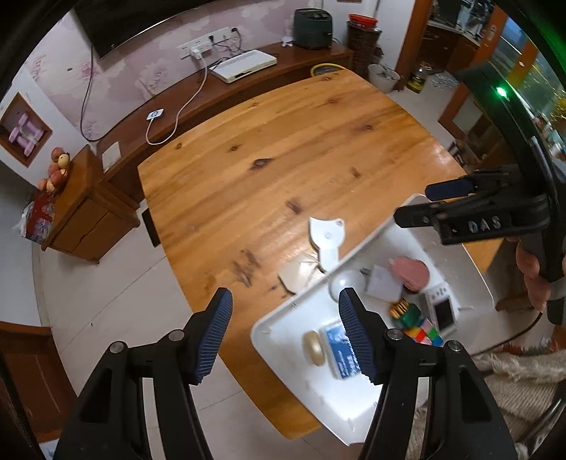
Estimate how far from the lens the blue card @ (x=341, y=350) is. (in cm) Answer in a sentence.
From where the picture was taken, the blue card @ (x=341, y=350) is about 25.7 centimeters away.
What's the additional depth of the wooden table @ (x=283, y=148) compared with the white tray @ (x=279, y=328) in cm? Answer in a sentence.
With the white tray @ (x=279, y=328) set to zero depth, the wooden table @ (x=283, y=148) sits at 9.9 centimeters.
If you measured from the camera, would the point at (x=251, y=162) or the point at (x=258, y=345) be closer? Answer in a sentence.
Between the point at (x=251, y=162) and the point at (x=258, y=345), the one that comes first in depth is the point at (x=258, y=345).
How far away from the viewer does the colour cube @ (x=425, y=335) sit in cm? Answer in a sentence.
Looking through the camera, the colour cube @ (x=425, y=335) is about 23.5 centimeters away.
